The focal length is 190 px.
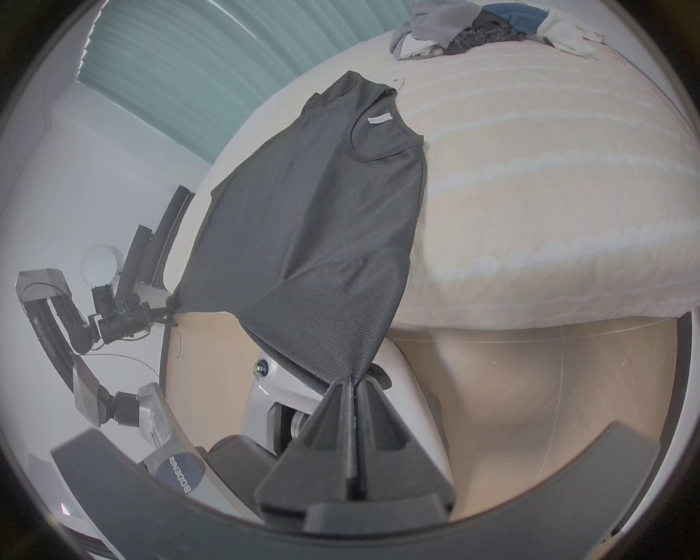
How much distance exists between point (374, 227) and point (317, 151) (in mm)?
193

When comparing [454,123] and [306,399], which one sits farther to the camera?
[306,399]

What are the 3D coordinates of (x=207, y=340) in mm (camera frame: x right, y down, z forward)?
(-1042, 441, 1143)

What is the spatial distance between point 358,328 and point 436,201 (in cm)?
11.9

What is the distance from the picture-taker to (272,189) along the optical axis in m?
0.279

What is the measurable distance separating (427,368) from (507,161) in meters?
0.506

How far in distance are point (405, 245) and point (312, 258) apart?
0.091 metres

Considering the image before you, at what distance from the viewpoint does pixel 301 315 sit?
0.501ft

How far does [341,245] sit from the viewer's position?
0.168m

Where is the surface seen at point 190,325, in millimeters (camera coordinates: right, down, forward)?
(-1471, 419, 1397)

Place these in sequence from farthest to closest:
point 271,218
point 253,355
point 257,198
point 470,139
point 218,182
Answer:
point 253,355 > point 218,182 > point 257,198 > point 271,218 > point 470,139

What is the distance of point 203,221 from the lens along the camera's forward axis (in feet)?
1.516

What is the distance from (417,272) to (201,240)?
53.2 centimetres

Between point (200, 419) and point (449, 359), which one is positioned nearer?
point (449, 359)

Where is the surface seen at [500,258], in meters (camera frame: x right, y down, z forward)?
(0.110, -0.016, 0.115)

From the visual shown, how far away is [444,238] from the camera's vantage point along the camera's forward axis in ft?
0.435

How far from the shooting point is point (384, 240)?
0.145 meters

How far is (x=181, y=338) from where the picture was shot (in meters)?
1.478

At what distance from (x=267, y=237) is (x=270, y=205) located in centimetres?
5.9

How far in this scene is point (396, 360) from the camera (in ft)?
1.017

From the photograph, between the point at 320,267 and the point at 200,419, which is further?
the point at 200,419

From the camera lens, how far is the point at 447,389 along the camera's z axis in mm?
431

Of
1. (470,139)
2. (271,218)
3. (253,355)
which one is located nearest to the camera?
(470,139)
